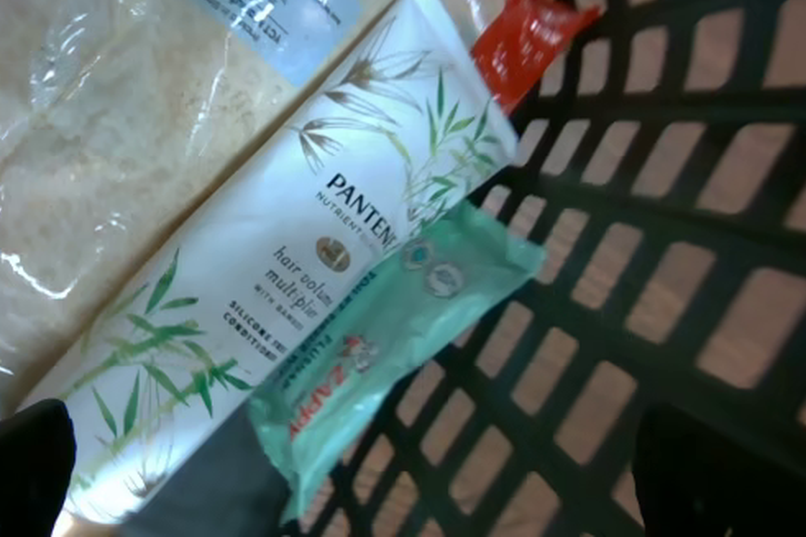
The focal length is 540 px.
- Suppose you tipped the photo onto its side so its top edge faced right. Which of the teal packet at x=462, y=266 or the package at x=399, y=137 would sit nearer the right edge?
- the package
- For someone behind the camera facing the same way, is the basket at x=688, y=191 on their left-hand side?
- no
- Would taping a card over the right half of the image leave the basket at x=688, y=191 mostly uncovered?
- no
